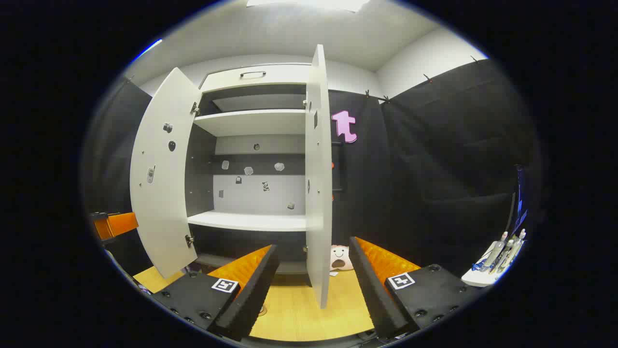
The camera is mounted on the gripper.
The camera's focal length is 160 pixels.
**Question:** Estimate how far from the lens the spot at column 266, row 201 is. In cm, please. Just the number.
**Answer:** 80.3

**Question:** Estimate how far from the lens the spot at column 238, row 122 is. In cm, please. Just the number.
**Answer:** 59.2

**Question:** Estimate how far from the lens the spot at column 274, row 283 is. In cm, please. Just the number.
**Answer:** 53.3

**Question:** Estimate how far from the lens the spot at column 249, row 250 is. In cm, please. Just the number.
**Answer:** 63.7

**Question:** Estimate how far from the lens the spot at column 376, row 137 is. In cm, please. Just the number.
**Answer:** 109.4

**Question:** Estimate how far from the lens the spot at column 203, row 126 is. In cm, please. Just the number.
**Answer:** 56.1

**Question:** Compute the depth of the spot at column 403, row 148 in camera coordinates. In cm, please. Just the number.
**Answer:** 101.6

